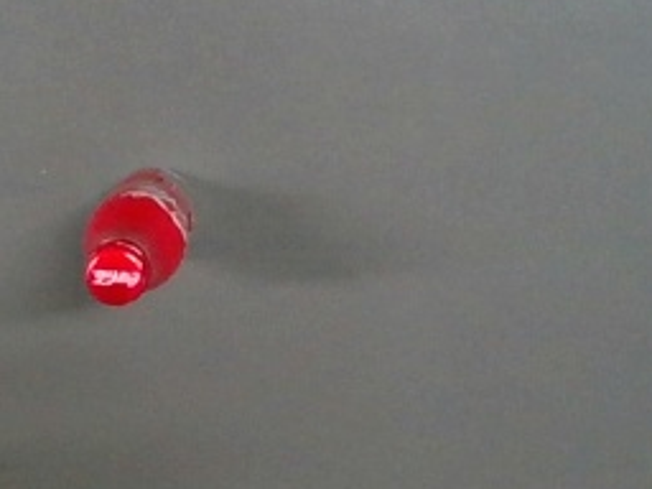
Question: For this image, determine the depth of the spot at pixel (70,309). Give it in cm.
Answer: 60.7 cm

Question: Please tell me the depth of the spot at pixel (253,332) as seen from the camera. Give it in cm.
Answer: 62.3 cm

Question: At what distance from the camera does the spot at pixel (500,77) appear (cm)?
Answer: 61.2 cm

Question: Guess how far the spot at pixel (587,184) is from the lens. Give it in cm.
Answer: 63.1 cm

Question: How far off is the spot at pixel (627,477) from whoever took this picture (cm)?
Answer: 67.0 cm

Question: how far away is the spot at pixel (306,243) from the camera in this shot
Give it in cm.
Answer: 61.7 cm

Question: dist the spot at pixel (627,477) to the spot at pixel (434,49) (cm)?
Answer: 30.7 cm

